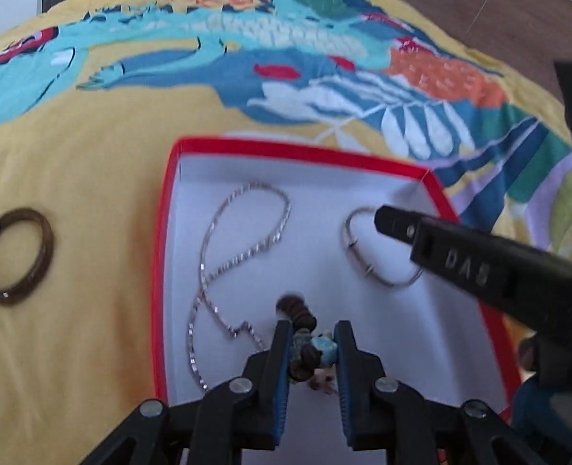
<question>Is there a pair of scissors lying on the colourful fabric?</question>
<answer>No, there isn't</answer>
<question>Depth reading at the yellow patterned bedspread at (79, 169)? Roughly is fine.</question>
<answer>188 mm.</answer>
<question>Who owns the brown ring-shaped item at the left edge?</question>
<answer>Can't tell from the photo</answer>
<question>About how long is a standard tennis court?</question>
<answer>A standard tennis court is about 23.8 metres long.</answer>
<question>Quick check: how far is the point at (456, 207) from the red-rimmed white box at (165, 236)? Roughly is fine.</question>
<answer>264 mm.</answer>
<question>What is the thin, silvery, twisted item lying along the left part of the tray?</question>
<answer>A chain, like a necklace</answer>
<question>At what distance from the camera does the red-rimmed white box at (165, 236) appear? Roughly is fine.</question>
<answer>149 mm.</answer>
